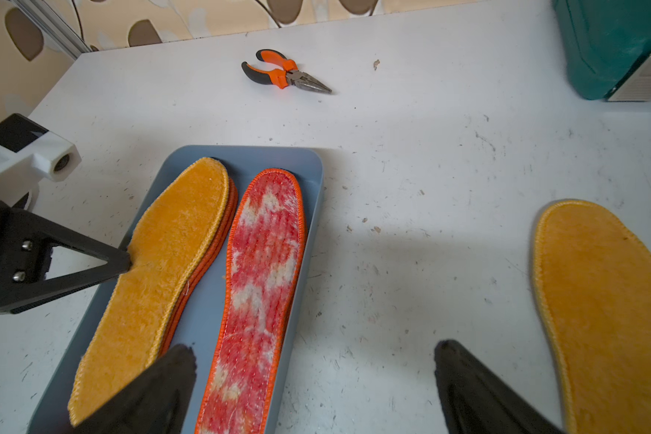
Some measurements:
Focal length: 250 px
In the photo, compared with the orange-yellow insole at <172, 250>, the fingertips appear lower.
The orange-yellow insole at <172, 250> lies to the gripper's left.
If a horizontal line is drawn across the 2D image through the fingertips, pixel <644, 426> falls below it.
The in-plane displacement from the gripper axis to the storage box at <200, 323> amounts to 4.1 inches left and 3.8 inches down.
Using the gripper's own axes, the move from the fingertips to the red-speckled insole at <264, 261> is 1.7 inches left, 1.7 inches down and 4.7 inches forward.
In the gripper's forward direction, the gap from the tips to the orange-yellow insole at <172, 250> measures 5.4 inches.
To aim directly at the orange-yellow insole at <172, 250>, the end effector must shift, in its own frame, down.
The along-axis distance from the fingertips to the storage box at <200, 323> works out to 4.0 inches.
